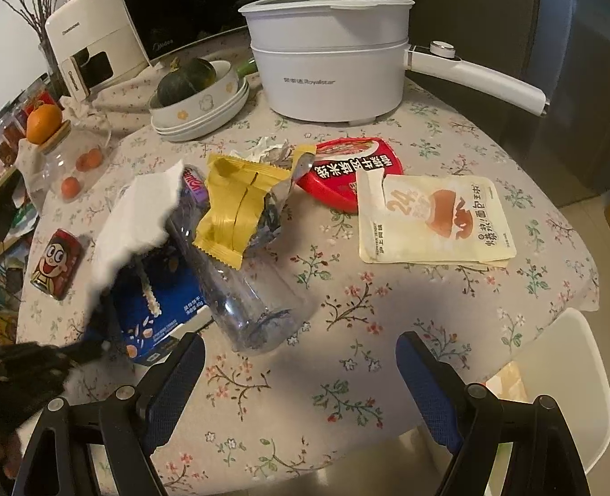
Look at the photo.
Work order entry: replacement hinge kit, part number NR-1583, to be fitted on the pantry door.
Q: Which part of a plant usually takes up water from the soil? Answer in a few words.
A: The roots
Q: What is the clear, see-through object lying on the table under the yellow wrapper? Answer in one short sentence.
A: It is an empty plastic bottle.
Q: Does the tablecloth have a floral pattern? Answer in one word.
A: Yes
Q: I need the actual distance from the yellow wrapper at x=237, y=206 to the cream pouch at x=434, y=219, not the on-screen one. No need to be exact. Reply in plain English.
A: My estimate is 17 cm.
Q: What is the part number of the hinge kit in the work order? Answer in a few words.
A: NR-1583
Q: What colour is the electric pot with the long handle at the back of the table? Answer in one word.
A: White
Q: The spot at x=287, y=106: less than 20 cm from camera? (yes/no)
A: No
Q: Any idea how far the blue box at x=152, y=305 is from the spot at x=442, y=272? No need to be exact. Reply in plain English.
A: I get 25 cm.
